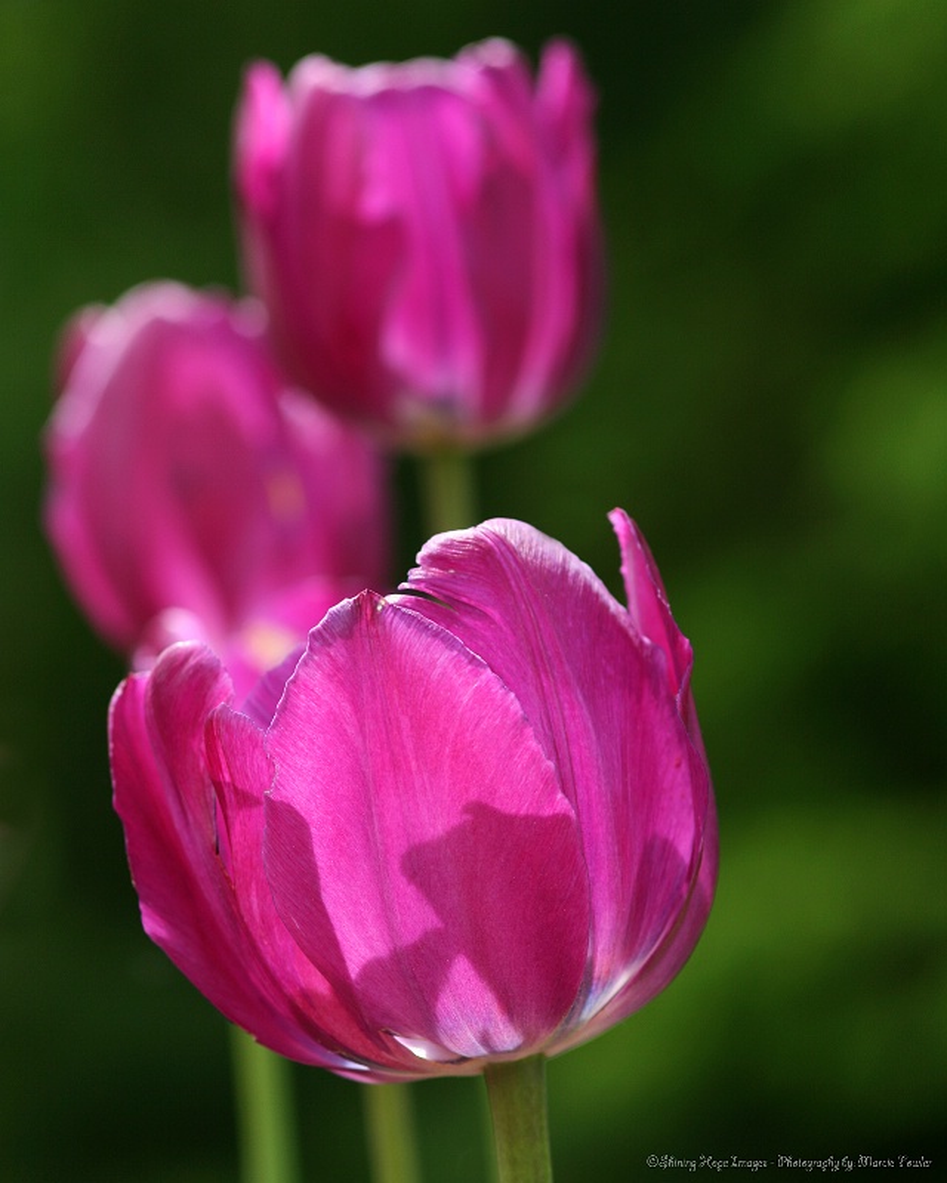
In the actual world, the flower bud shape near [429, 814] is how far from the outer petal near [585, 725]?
0.020 metres
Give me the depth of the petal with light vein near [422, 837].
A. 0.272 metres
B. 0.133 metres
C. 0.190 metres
A
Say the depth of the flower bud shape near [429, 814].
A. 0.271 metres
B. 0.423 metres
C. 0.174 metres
A
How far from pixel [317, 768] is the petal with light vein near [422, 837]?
0.013 metres
